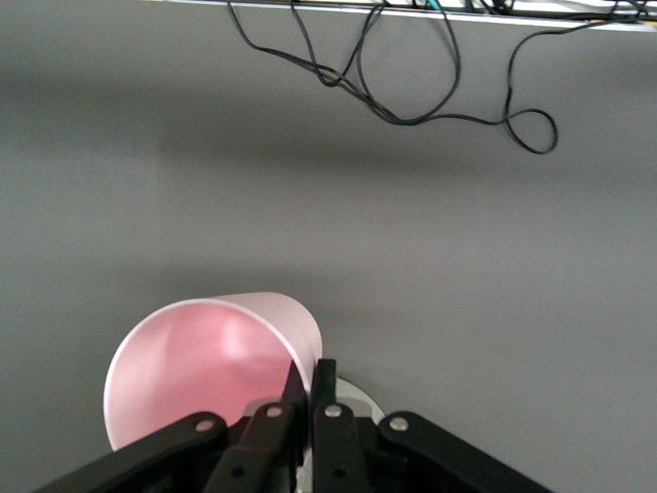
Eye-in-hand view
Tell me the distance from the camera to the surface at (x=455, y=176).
Close to 514 mm.

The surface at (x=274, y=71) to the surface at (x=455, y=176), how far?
My estimate is 269 mm.

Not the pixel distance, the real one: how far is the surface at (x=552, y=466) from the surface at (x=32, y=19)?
Looks like 926 mm.

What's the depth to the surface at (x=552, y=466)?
Looks like 560 mm.

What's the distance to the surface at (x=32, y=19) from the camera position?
Somewhere near 506 mm.

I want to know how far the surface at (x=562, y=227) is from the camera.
Around 518 mm.

